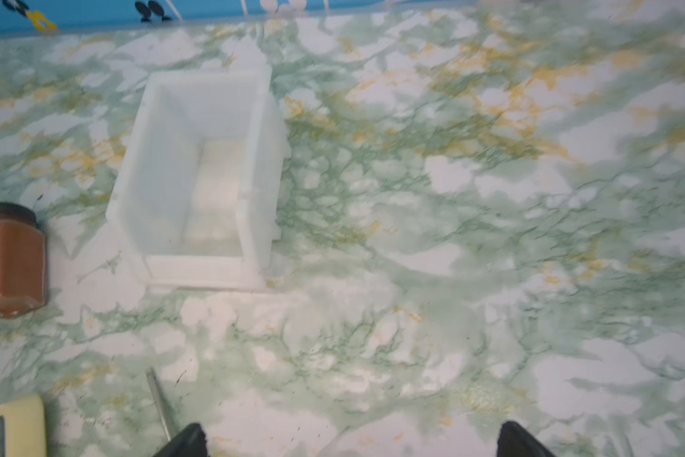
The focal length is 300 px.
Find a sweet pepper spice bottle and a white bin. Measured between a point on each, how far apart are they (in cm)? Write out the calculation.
Sweet pepper spice bottle: at (4, 285), depth: about 28.7 cm
White bin: at (194, 196), depth: about 32.8 cm
Gap across the image: about 18.2 cm
Depth gap = 32.8 - 28.7 = 4.1 cm
Distance = sqrt(gap across the image^2 + depth gap^2) = sqrt(18.2^2 + 4.1^2) = 18.7 cm
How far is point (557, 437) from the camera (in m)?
0.232
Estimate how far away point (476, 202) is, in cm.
29.5
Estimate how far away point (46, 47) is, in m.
0.433
